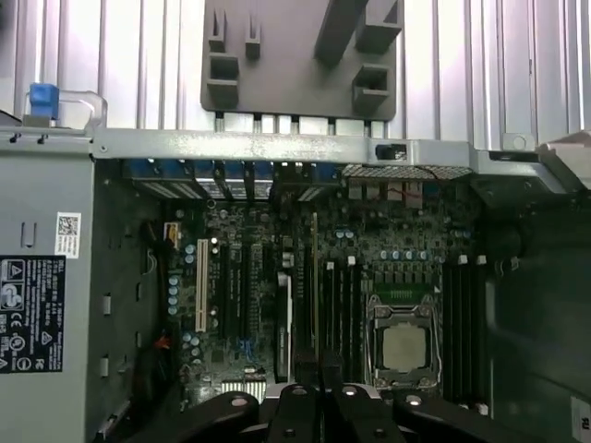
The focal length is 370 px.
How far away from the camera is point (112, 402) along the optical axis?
9.33 inches

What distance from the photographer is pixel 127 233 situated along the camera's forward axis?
10.39 inches

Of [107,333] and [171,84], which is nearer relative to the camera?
[107,333]

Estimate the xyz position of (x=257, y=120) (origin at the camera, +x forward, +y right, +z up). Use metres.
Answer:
(0.389, -0.041, 0.113)

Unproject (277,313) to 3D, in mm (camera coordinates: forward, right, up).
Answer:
(352, -17, -84)

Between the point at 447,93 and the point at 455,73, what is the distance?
0.027 metres

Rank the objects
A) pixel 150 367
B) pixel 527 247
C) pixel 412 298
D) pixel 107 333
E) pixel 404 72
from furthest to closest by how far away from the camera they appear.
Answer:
pixel 404 72 > pixel 412 298 > pixel 527 247 > pixel 150 367 > pixel 107 333

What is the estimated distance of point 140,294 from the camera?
0.968ft

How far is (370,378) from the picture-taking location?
360mm

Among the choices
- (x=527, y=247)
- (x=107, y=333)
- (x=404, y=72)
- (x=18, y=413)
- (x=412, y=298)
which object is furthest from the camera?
(x=404, y=72)

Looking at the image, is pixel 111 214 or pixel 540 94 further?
pixel 540 94

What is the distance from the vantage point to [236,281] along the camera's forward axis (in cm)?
35.5

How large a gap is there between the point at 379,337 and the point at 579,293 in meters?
0.169

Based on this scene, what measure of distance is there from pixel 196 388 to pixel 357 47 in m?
0.386

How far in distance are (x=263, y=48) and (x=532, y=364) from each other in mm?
396

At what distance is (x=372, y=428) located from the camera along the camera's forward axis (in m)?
0.091

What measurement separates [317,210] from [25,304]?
9.72 inches

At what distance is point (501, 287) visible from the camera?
359mm

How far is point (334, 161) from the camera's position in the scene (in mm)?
216

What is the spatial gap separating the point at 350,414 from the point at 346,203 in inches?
11.11

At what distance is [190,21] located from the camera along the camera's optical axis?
1.261 feet

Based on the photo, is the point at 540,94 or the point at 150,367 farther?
the point at 540,94

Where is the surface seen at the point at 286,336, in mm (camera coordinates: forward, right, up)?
(349, -8, -106)
